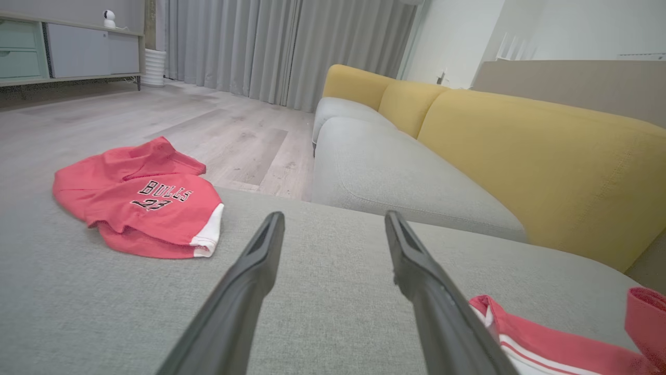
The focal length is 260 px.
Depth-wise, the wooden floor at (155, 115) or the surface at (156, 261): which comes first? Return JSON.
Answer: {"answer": "surface at (156, 261)"}
